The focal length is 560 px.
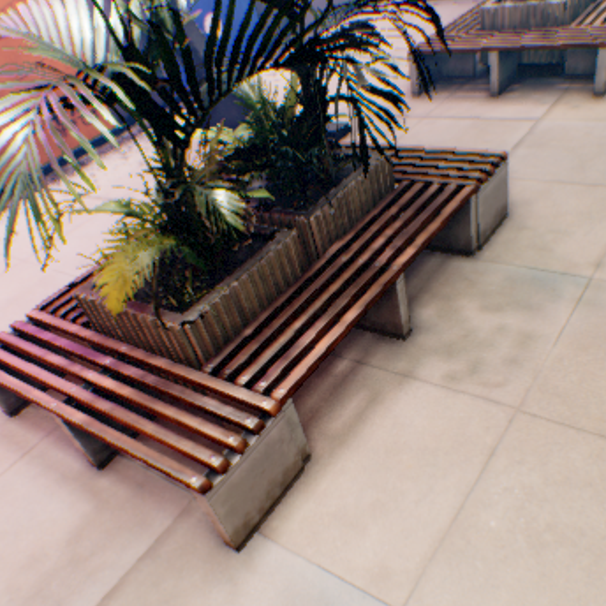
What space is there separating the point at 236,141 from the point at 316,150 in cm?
67

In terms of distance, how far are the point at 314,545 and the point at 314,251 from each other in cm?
218

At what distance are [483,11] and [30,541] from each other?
8.23m

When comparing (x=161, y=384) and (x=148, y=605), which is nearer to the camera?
(x=148, y=605)

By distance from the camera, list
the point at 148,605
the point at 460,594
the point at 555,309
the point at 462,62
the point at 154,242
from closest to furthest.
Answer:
the point at 460,594 < the point at 148,605 < the point at 154,242 < the point at 555,309 < the point at 462,62

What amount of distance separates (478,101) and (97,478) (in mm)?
6803

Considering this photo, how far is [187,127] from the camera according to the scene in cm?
360

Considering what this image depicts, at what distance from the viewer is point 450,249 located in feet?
16.5

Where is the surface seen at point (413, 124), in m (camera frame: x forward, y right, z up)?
(7.78, 1.49, 2.33)

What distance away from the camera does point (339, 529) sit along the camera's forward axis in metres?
3.05

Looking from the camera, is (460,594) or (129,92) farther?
(129,92)

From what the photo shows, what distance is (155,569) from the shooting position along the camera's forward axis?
3132 mm

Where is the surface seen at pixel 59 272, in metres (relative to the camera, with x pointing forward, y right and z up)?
(6.62, -2.72, 0.30)

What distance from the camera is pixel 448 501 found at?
119 inches

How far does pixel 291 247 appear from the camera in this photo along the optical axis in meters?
4.06

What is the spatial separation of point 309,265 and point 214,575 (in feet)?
7.78

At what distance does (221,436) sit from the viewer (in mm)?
3017

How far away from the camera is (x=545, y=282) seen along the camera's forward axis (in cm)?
441

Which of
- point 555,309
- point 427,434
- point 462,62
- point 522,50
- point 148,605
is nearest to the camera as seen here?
point 148,605

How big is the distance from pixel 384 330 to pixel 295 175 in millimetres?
1315

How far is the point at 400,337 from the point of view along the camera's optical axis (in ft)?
13.9

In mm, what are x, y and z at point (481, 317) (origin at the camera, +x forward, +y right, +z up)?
(4249, 1375, -132)

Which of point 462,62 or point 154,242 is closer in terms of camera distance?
point 154,242
